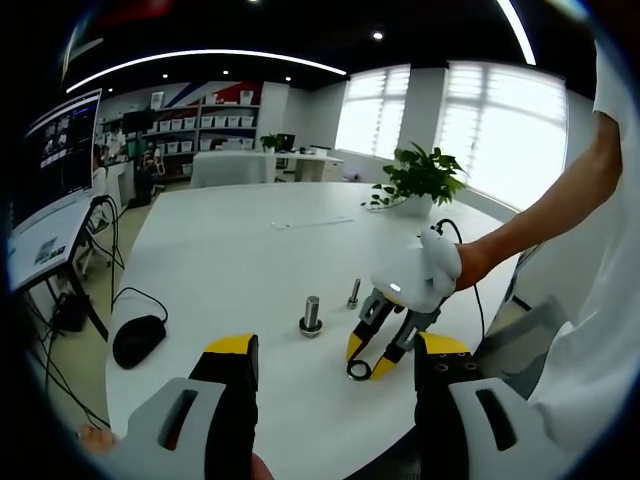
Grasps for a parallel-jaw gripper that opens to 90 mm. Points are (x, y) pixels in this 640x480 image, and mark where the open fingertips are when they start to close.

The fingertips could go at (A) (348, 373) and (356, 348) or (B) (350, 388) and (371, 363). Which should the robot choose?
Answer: A

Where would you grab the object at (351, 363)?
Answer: [[349, 376], [353, 344]]

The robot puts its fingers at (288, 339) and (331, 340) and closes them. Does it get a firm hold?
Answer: No

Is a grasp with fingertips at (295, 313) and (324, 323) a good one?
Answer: Yes

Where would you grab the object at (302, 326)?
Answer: [[294, 312], [327, 317]]

